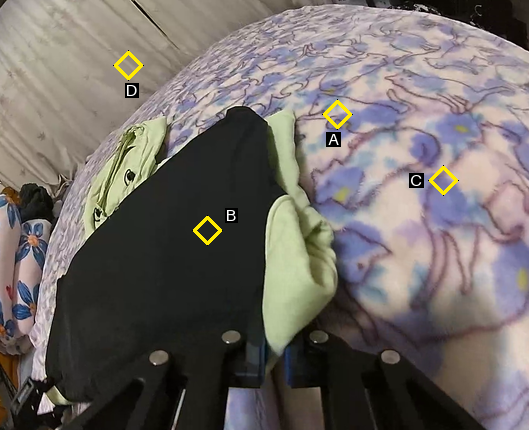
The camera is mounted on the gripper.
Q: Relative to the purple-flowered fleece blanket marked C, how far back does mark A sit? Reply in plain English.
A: Roughly 0.096 m.
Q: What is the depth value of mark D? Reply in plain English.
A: Around 0.923 m.
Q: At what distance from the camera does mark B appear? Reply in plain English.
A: Estimated at 0.194 m.
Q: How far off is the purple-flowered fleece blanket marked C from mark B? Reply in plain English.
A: roughly 0.185 m
